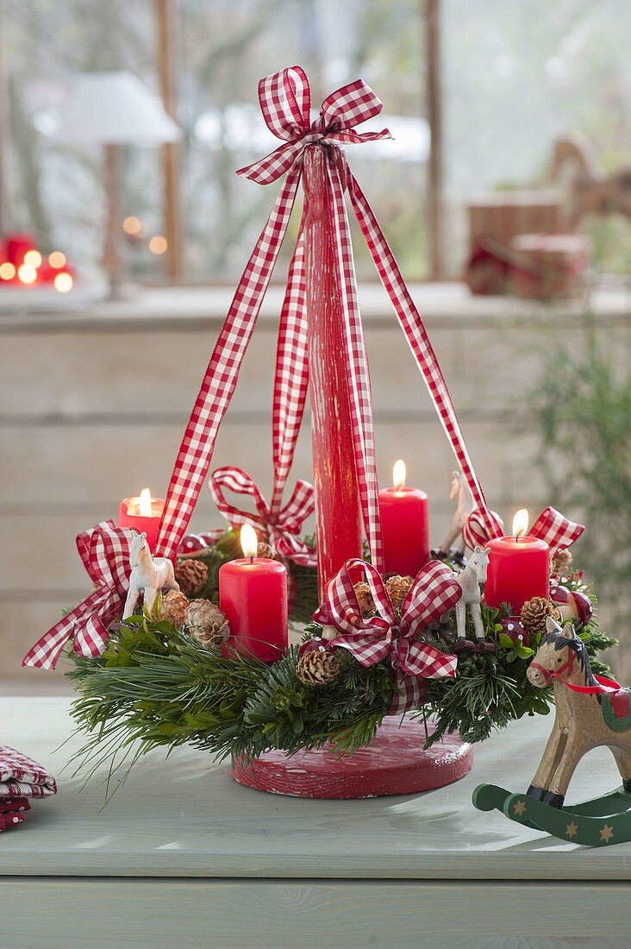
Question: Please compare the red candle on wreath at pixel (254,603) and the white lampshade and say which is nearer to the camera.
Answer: Closer: the red candle on wreath

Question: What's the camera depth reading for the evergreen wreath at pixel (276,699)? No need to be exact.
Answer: Somewhere near 1.3 meters.

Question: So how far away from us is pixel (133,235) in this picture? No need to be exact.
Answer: 3.7 meters or so.

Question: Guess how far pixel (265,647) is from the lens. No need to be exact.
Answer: Roughly 1.3 meters from the viewpoint.

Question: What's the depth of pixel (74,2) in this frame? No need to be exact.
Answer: It's 3.6 meters away.

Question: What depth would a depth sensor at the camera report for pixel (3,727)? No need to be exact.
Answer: It's about 1.6 meters away.

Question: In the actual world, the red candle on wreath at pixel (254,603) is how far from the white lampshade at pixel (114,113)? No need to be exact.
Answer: That's roughly 2.0 meters.

